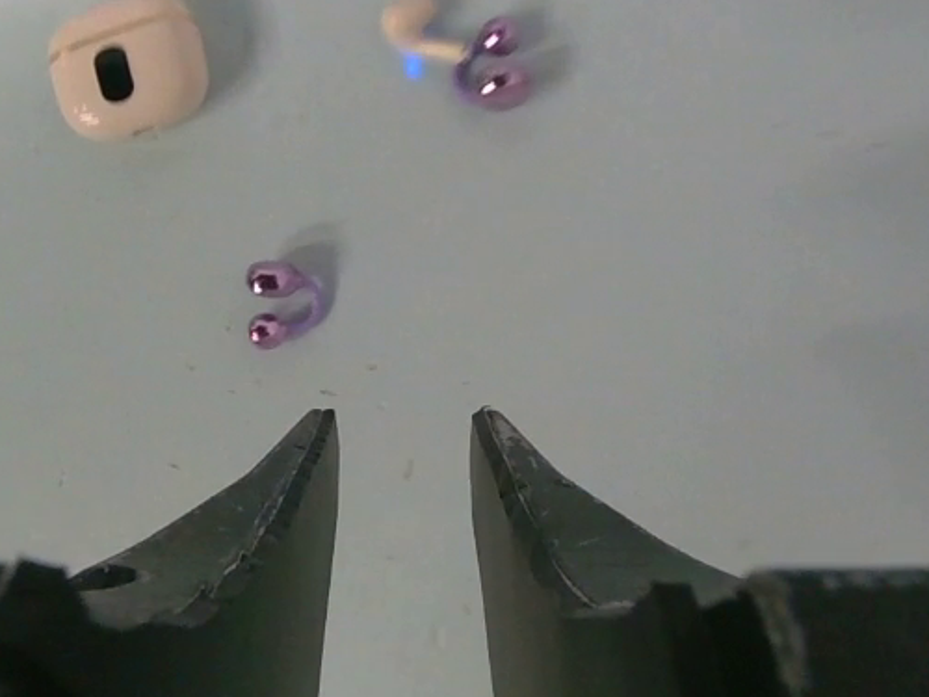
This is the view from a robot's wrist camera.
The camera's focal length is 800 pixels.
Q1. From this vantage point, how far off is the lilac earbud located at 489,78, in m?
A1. Somewhere near 0.250 m.

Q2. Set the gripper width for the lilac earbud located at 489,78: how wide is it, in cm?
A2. Somewhere near 1.9 cm.

